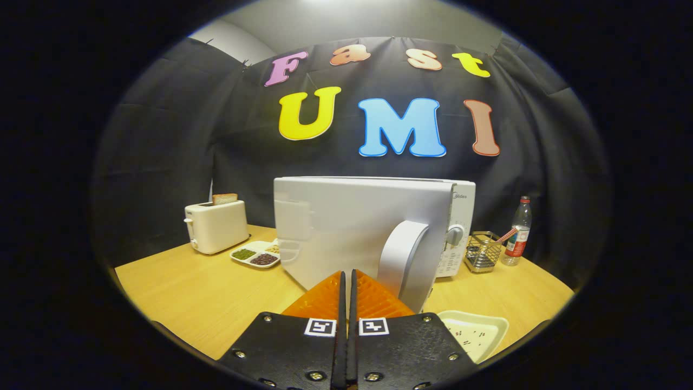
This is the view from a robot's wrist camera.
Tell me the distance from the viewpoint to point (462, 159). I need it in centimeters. 56.8
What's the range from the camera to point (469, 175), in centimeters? 56.9
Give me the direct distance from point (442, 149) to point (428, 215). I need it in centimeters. 58.9
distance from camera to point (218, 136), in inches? 30.1
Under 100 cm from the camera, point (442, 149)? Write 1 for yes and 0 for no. 1
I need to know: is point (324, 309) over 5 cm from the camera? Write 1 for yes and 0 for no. 1
